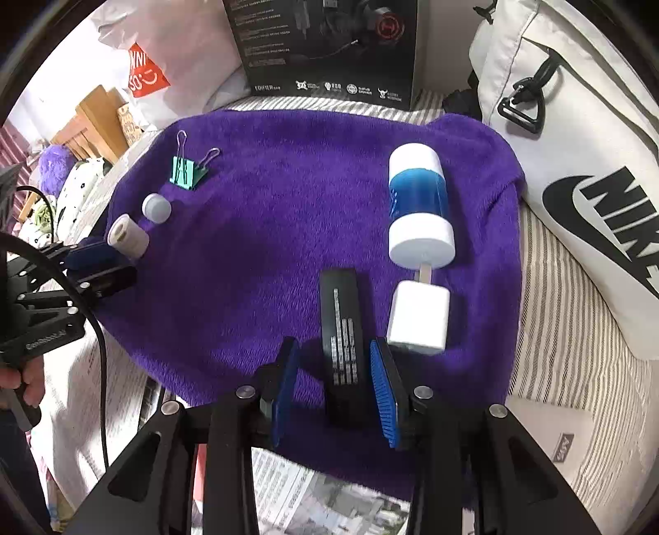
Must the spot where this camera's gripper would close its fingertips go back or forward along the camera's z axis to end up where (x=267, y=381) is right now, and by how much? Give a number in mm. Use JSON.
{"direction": "back", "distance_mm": 47}

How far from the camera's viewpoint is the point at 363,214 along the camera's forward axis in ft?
0.527

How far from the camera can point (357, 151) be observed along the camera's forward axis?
0.575 feet

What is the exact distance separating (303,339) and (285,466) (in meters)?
0.075

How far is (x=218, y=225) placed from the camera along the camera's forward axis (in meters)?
0.170

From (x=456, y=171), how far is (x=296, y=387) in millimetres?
170

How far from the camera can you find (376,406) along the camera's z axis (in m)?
0.108

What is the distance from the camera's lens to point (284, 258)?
15.3cm

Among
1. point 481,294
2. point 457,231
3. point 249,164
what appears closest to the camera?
point 481,294

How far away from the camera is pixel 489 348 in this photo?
0.325 feet

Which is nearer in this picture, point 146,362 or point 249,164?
point 146,362

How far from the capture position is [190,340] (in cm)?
13.8

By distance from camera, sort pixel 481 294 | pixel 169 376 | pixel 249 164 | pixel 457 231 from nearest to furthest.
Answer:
pixel 169 376 < pixel 481 294 < pixel 457 231 < pixel 249 164

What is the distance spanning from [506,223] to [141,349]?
0.217 metres

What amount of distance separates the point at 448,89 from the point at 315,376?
1.152 ft

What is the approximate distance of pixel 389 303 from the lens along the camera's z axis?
0.135 metres

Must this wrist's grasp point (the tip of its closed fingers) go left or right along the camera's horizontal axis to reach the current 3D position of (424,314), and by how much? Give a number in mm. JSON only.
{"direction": "right", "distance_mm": 38}

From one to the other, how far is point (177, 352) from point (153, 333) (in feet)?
0.091

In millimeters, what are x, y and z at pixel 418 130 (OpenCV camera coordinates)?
(59, -106, 149)

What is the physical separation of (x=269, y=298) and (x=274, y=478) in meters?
0.106

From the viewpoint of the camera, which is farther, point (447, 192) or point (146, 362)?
point (447, 192)

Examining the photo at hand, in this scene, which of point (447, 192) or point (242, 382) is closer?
point (242, 382)

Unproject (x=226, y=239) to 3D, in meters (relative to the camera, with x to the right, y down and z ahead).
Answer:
(-0.076, -0.028, 0.164)

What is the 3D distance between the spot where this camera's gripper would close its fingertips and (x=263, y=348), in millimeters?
41

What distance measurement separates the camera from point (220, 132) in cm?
19.9

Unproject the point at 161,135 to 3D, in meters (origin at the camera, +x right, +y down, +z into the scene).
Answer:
(-0.192, -0.160, 0.198)

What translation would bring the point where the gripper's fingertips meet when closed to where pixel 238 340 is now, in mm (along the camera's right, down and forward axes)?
(-57, -2, 6)
